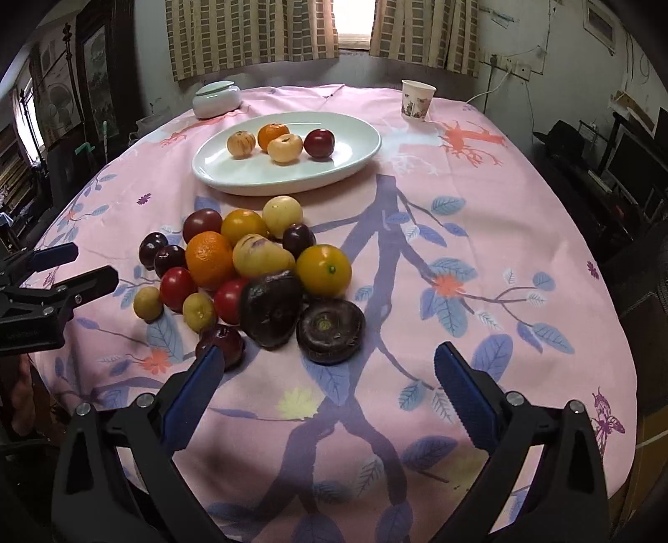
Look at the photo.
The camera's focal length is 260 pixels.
Measured from the camera, the point at <357, 275> is 7.8 inches away.
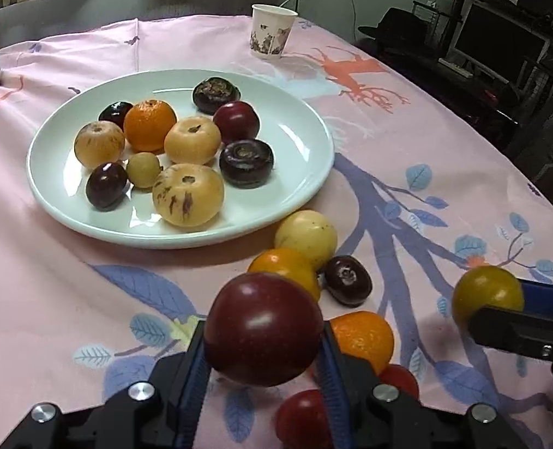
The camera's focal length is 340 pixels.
Measured from the camera, the point at <344, 223> is 10.0 inches away.
